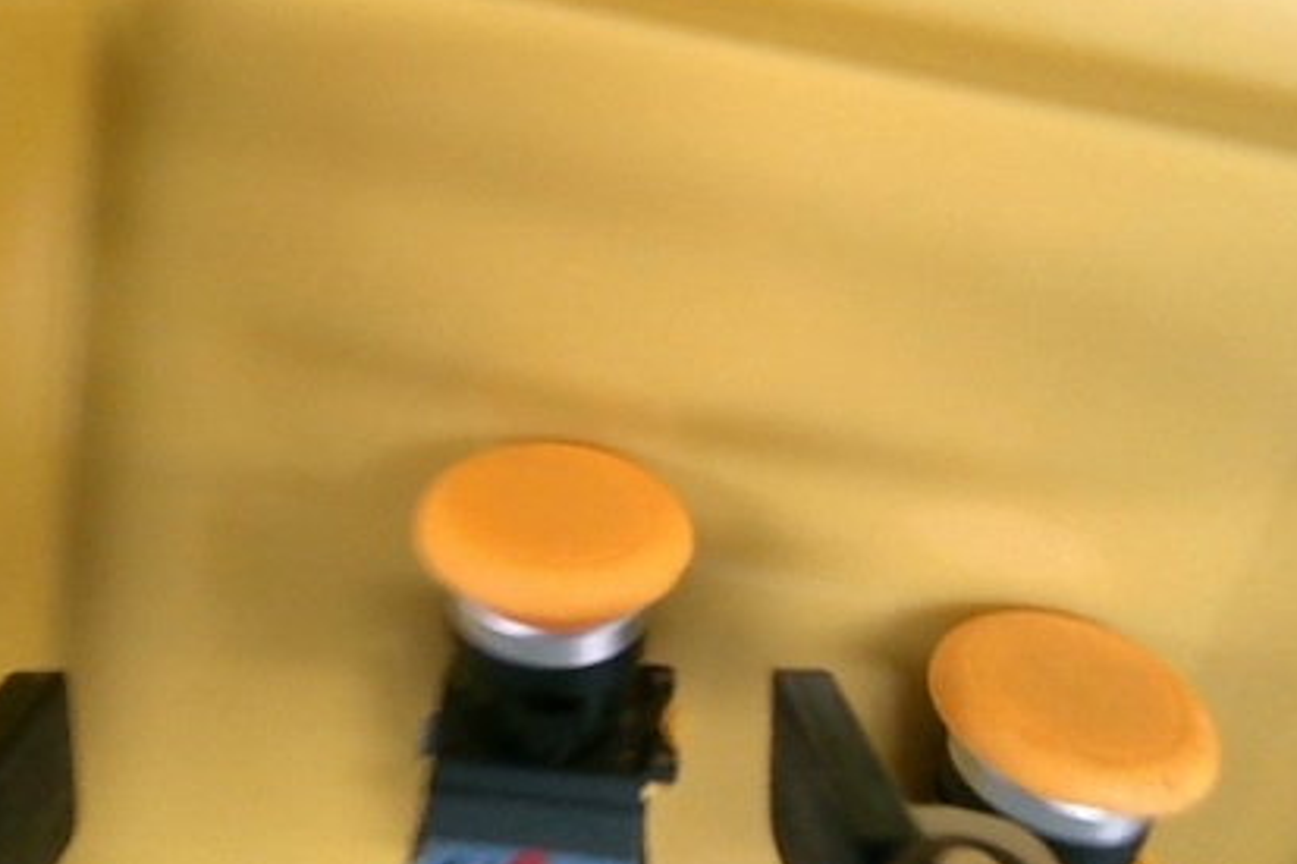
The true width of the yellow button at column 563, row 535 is 4 centimetres.
